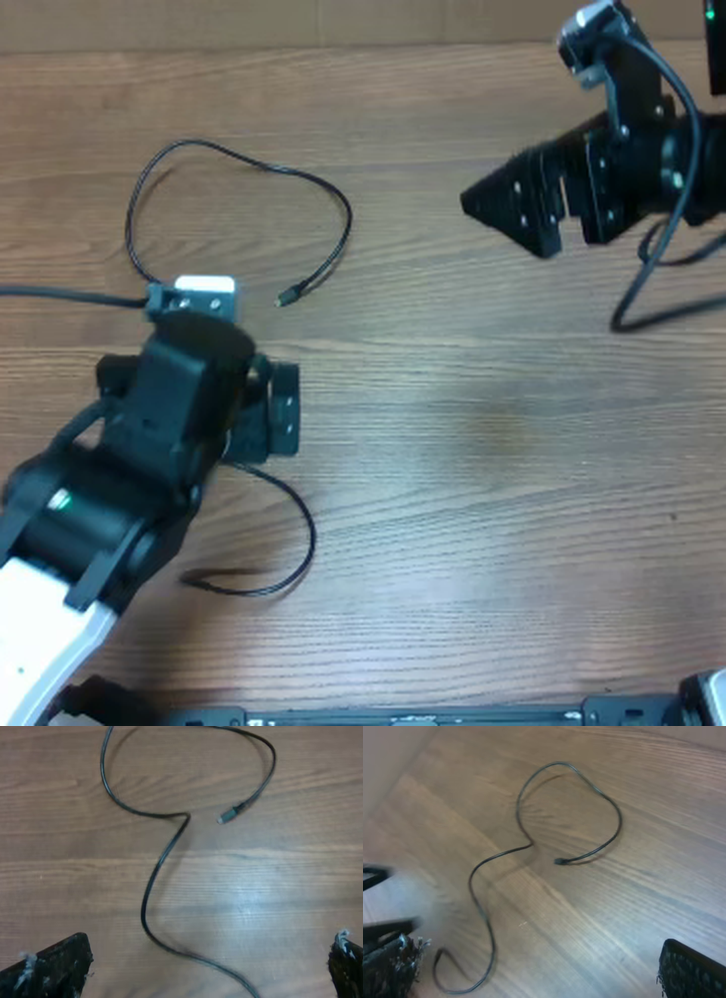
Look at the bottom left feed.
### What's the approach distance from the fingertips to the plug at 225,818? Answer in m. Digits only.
0.265

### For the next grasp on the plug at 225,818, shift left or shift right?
right

